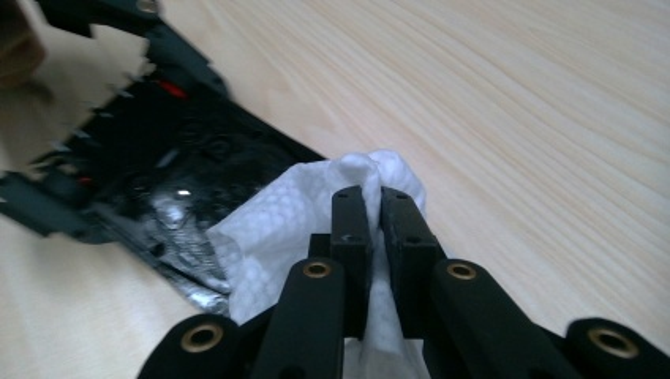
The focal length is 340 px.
distance to the point at (21,291) minus distance to the white wipe at pixel (293,229): 4 cm.
depth to the point at (504,174): 17 cm.
